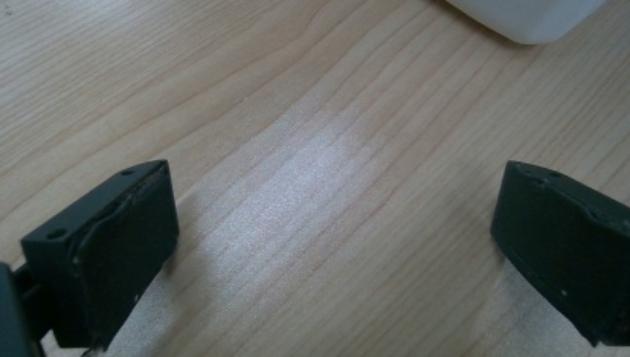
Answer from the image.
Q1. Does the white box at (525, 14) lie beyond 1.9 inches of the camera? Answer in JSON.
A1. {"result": true}

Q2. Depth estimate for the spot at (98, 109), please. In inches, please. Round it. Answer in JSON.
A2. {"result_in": 4}

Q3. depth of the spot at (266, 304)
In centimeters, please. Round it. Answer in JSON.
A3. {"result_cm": 9}

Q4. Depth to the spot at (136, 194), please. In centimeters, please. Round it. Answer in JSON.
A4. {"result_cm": 7}

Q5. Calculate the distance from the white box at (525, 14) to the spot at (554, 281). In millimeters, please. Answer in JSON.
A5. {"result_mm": 89}

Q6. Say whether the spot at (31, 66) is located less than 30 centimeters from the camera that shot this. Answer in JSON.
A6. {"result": true}

